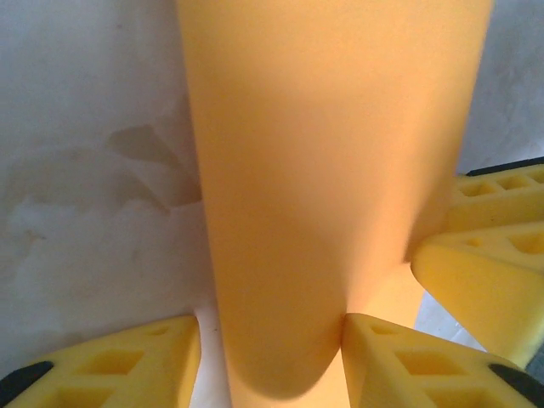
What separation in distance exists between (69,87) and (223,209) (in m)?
0.041

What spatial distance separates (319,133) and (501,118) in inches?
5.29

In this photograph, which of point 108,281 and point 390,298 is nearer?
point 108,281

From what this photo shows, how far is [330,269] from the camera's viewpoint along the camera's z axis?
0.101m

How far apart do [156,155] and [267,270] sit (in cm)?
4.2

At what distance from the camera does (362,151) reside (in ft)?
0.308

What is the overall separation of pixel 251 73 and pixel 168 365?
0.064 metres

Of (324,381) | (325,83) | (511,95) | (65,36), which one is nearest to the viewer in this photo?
(65,36)

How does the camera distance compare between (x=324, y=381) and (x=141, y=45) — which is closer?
(x=141, y=45)

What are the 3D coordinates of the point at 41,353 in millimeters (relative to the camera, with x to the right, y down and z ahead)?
(-48, 31, 71)

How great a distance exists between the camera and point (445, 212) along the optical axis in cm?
11.7

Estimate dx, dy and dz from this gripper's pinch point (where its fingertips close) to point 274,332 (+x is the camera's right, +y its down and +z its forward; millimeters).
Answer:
(2, 3, 4)

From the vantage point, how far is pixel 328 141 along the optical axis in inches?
3.42

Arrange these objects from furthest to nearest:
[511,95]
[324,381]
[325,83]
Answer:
[511,95] → [324,381] → [325,83]

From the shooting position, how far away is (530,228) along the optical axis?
95 mm

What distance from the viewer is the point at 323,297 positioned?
0.102 meters

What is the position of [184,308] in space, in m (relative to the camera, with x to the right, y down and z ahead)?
(-0.022, 0.027, 0.089)

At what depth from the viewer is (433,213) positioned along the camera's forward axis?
0.375ft

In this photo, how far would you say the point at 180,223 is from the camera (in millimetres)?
81

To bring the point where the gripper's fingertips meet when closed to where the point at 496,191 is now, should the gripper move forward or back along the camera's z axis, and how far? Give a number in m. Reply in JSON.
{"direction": "forward", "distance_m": 0.024}

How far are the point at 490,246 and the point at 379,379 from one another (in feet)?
0.181

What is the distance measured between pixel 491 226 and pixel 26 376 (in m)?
0.137

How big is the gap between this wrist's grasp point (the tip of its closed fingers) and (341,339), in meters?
0.024

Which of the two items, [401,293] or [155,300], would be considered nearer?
[155,300]

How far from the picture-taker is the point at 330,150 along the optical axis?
0.088m

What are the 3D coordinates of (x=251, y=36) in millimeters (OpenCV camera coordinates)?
(-3, -35, 69)

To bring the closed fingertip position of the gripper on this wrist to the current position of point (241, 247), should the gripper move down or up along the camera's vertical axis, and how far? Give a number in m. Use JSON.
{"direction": "up", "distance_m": 0.024}
